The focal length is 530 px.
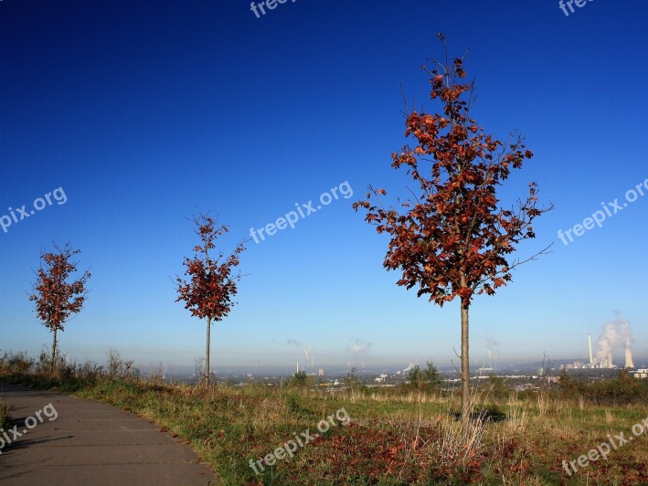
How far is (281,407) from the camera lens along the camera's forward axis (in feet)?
42.2

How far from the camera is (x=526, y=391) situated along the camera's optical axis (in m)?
26.5

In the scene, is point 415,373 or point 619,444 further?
point 415,373

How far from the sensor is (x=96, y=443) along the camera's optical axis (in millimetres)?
8946

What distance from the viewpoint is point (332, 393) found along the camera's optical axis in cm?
2321

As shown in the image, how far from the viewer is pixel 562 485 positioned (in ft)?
23.8

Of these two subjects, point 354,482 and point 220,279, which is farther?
point 220,279

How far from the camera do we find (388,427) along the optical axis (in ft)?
33.5

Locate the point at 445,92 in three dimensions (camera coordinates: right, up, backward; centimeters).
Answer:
(220, 272, -967)

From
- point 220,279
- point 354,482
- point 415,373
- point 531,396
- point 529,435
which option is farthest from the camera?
point 415,373

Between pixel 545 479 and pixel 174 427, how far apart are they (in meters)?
6.66

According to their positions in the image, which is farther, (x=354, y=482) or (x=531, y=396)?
(x=531, y=396)

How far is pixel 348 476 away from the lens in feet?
21.3

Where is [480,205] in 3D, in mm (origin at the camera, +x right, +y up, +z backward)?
(2691, 653, -9193)

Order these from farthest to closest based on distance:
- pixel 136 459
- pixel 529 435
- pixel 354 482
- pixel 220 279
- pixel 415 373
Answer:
1. pixel 415 373
2. pixel 220 279
3. pixel 529 435
4. pixel 136 459
5. pixel 354 482

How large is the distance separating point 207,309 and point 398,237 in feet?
35.0

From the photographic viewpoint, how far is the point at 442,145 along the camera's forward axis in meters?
9.53

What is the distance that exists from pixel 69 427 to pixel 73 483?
429cm

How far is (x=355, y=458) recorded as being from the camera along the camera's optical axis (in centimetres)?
754

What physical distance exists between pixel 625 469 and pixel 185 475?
6.67m

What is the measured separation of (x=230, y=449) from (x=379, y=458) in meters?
2.32

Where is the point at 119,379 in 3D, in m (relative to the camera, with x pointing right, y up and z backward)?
(-6.86, -4.58, -17.93)

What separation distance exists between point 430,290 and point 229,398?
779 cm
